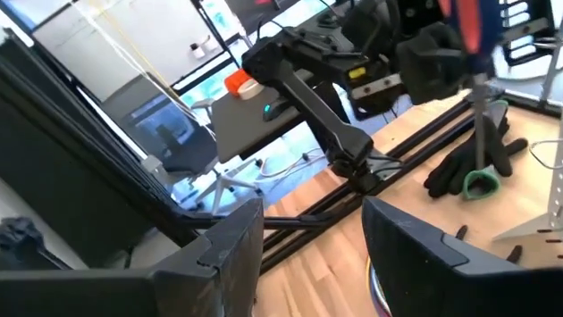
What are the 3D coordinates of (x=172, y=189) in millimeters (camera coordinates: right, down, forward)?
(-942, 272, 2521)

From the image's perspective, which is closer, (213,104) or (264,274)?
(264,274)

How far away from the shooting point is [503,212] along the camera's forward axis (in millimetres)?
469

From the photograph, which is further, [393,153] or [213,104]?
[213,104]

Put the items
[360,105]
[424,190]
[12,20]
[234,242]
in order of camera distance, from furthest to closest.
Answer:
[12,20], [424,190], [360,105], [234,242]

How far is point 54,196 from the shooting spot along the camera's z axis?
2.207m

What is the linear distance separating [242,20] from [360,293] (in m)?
2.288

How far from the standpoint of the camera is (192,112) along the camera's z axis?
223.6 cm

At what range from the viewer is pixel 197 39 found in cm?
230.7

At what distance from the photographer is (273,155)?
2498mm

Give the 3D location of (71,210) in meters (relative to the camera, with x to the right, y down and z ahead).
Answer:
(-1.643, 0.407, 2.274)

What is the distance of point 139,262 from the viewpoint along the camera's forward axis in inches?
92.66

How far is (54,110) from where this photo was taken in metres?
0.404

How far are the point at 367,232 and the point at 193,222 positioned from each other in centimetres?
48.5

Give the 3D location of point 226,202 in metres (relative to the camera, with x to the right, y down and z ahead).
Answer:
(-0.439, 0.352, 2.323)

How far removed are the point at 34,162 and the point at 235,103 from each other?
1.823m

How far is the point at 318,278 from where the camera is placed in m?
0.564

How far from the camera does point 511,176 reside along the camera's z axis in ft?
1.660

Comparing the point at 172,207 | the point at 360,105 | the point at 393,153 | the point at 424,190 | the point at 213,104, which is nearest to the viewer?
the point at 360,105

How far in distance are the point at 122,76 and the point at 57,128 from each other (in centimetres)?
220.4

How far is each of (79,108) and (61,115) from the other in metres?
2.061

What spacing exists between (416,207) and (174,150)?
202.6cm

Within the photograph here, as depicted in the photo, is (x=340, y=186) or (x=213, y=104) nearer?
(x=340, y=186)
